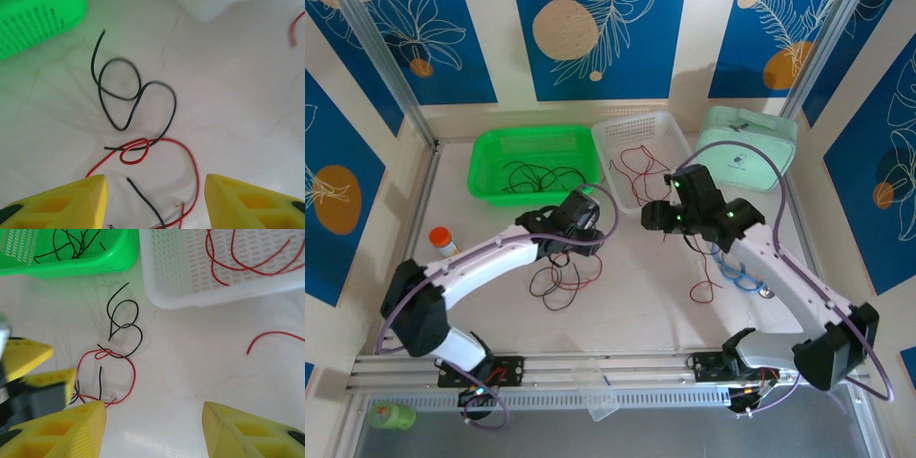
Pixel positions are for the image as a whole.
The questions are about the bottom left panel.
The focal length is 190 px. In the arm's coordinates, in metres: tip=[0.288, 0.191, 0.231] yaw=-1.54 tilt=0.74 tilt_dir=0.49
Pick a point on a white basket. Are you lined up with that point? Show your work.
White basket: at (190, 301)
Where the gripper would land if lowered straight down: (205, 388)
Offset right in the picture ≈ 0.001 m
Offset up in the picture ≈ 0.103 m
Picture right, in the arm's axes = (cos(yaw), sin(yaw)) = (cos(-1.54), sin(-1.54)) = (0.031, -1.000)
Picture up, in the arm's axes = (-sin(yaw), cos(yaw)) = (1.000, 0.031)
Move = offset right * picture right + offset up * picture up = 0.001 * (0.031, -1.000) + 0.103 * (1.000, 0.031) = (0.103, 0.002) m
New position = tip + move = (0.288, 0.191) + (0.103, 0.002) = (0.391, 0.193) m
Length of the move = sqrt(0.103^2 + 0.002^2) = 0.103 m
Lined up (within 0.02 m)? 0.103 >= 0.02, so no
